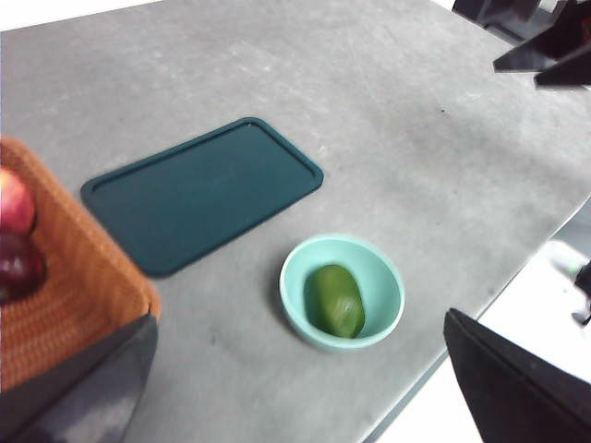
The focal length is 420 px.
Q1. Closer to the jaws, the red apple at (17, 205) or is it the teal bowl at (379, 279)?
[a] the teal bowl [b] the red apple
A1. a

Q2. Tell me the along-axis distance from the gripper's tips to the dark tray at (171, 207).
[a] 63.3 cm [b] 35.4 cm
A2. b

Q3. Relative to my gripper, is the dark tray on the left or the right?
[a] right [b] left
A3. b

